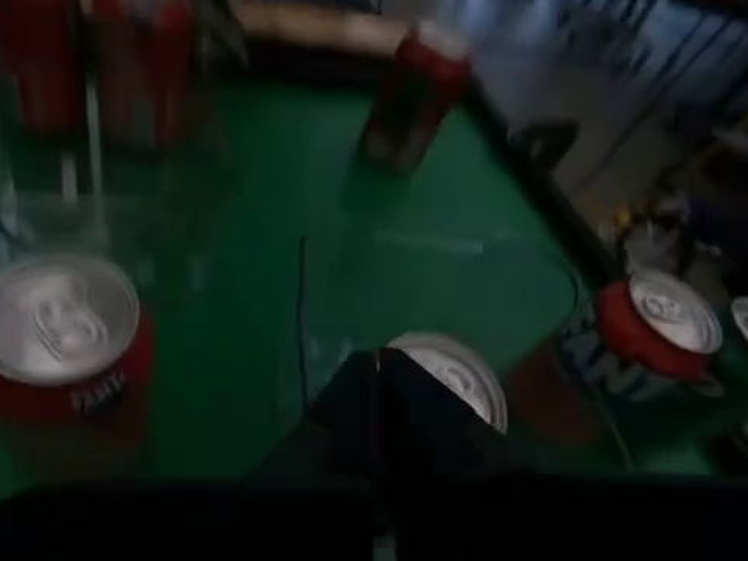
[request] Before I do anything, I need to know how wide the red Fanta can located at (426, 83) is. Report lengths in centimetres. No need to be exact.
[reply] 6 centimetres
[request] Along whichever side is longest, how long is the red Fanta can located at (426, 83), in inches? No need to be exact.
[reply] 5 inches
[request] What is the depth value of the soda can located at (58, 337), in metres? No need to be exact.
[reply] 0.17 metres
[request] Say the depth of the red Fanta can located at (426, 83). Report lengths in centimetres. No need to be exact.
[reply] 42 centimetres
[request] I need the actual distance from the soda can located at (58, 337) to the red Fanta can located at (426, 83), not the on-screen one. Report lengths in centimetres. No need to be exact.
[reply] 36 centimetres
